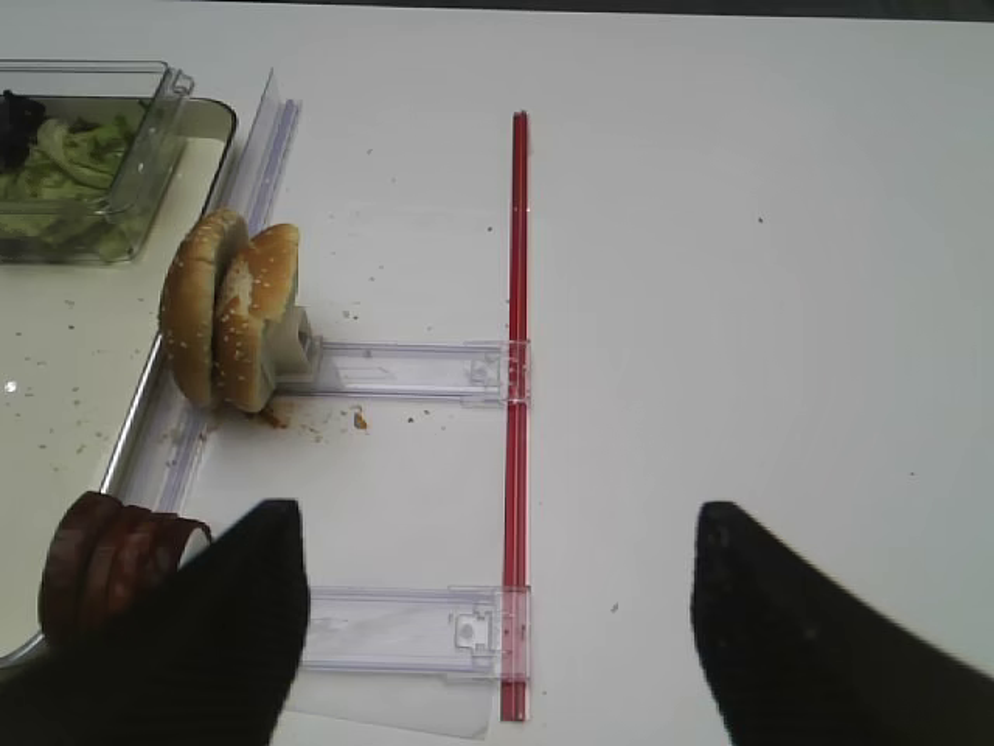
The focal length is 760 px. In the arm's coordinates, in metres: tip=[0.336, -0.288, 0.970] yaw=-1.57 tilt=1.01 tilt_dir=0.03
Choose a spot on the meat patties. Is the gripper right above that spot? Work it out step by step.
Meat patties: at (109, 558)
Going straight down, the gripper lands: below the picture
Gap right in the picture ≈ -0.147 m
Gap up in the picture ≈ 0.060 m
Picture right, in the arm's axes = (cos(yaw), sin(yaw)) = (cos(-1.57), sin(-1.57)) = (0.001, -1.000)
Picture up, in the arm's axes = (-sin(yaw), cos(yaw)) = (1.000, 0.001)
Move = gap right · picture right + gap up · picture up = -0.147 · (0.001, -1.000) + 0.060 · (1.000, 0.001) = (0.060, 0.147) m
Goal = tip + move = (0.336, -0.288) + (0.060, 0.147) = (0.396, -0.141) m
Length of the move = √(0.060² + 0.147²) = 0.159 m
Lined up (within 0.02 m)? 0.159 ≥ 0.02, so no
